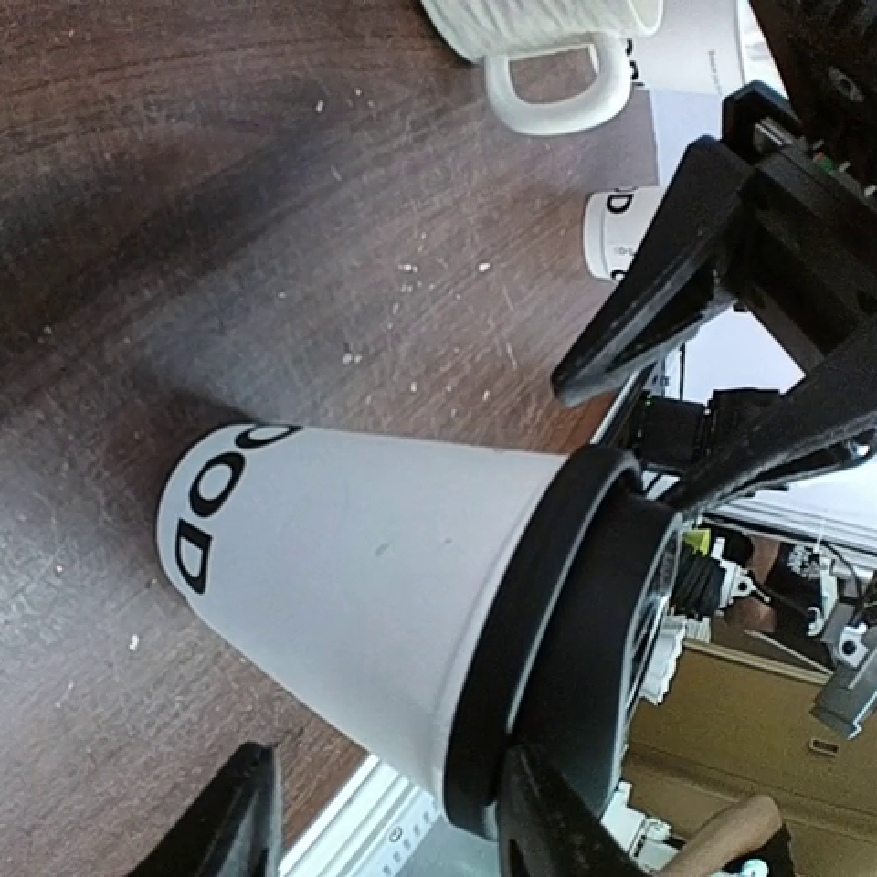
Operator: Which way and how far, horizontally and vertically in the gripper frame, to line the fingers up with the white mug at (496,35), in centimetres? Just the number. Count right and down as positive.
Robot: (4.3, -15.8)
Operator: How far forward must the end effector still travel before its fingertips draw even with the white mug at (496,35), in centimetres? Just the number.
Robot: 20.0
